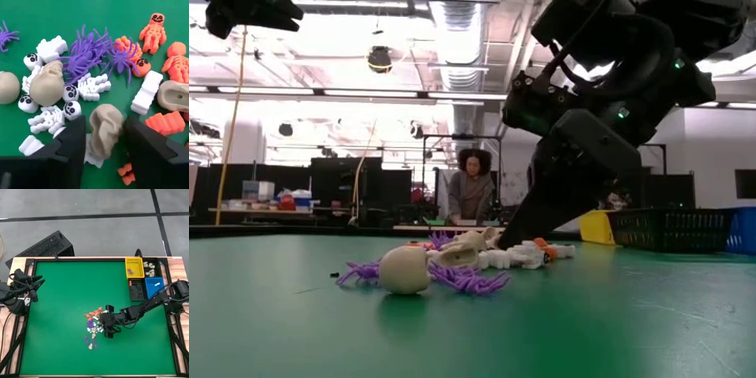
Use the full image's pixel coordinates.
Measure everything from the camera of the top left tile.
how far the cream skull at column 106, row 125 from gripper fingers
approx 0.7 cm
